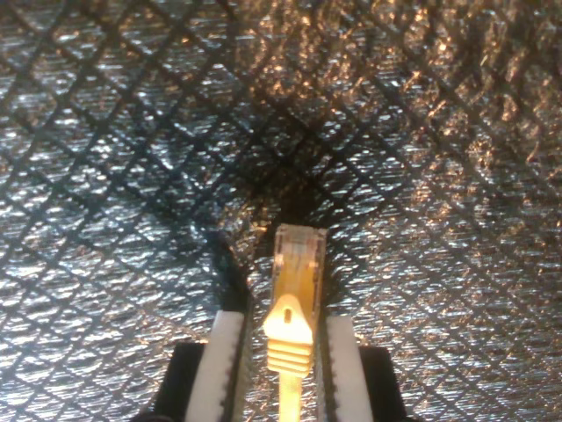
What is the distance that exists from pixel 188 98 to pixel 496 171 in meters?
0.076

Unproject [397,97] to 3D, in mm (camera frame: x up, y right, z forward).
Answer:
(25, 25, 121)

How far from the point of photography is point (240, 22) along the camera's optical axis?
0.361 ft

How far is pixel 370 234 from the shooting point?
13.7 cm

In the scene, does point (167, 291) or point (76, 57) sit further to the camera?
point (167, 291)

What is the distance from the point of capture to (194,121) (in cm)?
11.8

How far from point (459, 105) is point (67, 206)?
0.305ft

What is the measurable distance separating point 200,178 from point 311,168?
26mm

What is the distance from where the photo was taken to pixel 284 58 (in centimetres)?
11.4

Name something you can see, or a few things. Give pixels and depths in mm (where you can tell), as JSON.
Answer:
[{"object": "yellow cable", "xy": [290, 352]}, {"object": "black quilted mat", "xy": [133, 132], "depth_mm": 118}, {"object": "small clear plug", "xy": [299, 253]}]

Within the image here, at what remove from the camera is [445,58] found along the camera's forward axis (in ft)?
0.389

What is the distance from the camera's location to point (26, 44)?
107 millimetres

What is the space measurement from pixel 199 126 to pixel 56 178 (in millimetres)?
34

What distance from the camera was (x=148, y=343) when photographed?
144 millimetres

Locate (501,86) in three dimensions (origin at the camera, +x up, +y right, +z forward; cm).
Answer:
(2.8, 4.9, 12.3)

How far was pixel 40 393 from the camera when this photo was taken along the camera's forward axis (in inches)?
5.73

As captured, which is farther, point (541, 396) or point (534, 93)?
point (541, 396)

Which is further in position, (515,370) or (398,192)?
(515,370)
